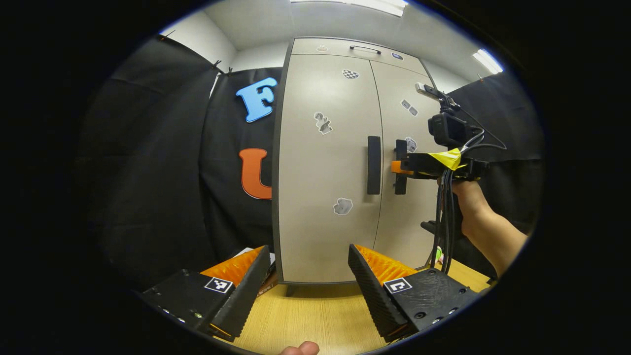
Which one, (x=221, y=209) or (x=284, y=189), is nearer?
(x=284, y=189)

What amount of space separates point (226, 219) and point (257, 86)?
90.5cm

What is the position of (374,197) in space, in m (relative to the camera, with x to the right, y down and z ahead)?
(0.146, 0.049, 0.360)

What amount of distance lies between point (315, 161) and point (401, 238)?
1.105 feet

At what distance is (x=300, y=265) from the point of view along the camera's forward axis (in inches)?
14.63

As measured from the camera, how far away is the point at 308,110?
341mm

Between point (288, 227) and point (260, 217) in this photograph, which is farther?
point (260, 217)

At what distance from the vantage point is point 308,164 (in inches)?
13.85

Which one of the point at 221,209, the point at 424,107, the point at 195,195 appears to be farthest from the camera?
the point at 221,209

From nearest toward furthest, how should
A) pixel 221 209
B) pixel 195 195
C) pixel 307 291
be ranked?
1. pixel 307 291
2. pixel 195 195
3. pixel 221 209

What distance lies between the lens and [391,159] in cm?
35.3

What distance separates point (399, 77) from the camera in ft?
1.109

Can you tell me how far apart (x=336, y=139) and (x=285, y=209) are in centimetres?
22.1

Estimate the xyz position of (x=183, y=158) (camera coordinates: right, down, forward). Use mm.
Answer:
(-641, -123, 563)

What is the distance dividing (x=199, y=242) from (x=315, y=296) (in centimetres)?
67.1

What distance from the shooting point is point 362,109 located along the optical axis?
13.54 inches

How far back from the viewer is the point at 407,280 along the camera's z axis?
2.53 inches

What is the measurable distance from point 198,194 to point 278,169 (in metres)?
0.629

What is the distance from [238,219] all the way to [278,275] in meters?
0.509

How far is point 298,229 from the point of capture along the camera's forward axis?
1.193ft

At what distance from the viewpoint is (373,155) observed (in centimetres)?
32.1

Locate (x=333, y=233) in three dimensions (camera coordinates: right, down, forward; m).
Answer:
(0.047, 0.151, 0.367)

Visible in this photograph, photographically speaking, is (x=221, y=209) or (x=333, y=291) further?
(x=221, y=209)
